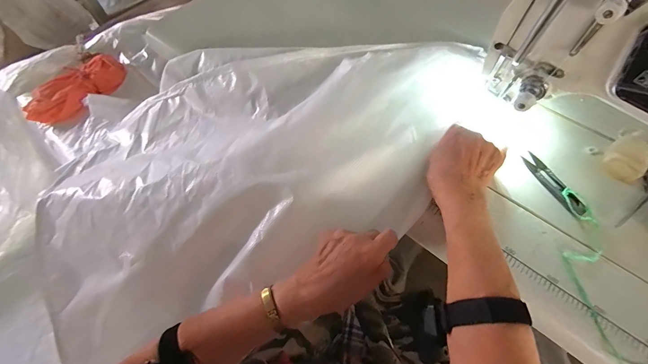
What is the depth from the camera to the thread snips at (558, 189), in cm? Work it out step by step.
Opposite edges: (522, 156), (582, 216)
True size across the view ~ 10.9 cm
Size in the image = sqrt((582 - 522)**2 + (216 - 156)**2) = 85 px
Focal length ~ 300 px
Depth = focal length * true size / size in the image = 300 * 10.9 / 85 = 38.5 cm
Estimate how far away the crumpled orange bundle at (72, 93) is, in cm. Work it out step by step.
Opposite edges: (27, 119), (121, 64)
True size across the view ~ 30.4 cm
Size in the image = sqrt((121 - 27)**2 + (119 - 64)**2) = 109 px
Depth = focal length * true size / size in the image = 300 * 30.4 / 109 = 83.7 cm
